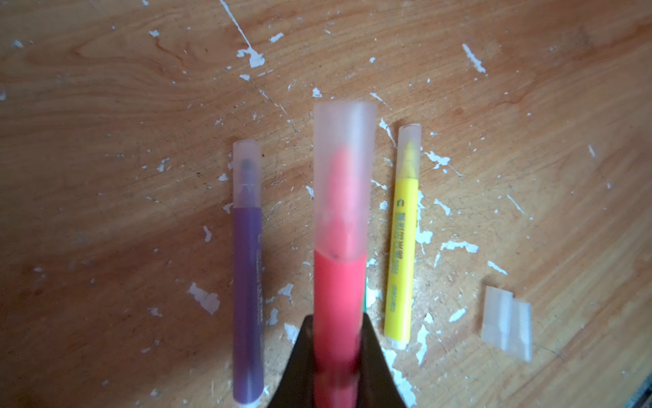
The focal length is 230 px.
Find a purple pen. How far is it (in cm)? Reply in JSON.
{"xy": [248, 211], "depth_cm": 12.7}
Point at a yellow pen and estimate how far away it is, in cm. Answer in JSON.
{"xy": [406, 189], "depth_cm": 15.0}
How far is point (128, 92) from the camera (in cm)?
13.0
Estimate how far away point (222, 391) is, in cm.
12.6
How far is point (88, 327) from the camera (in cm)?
11.6
